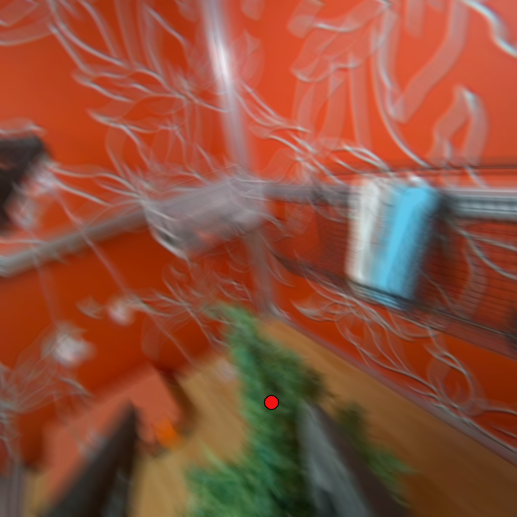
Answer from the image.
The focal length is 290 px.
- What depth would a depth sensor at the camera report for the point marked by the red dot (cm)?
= 18.5
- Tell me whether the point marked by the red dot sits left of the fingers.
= No.
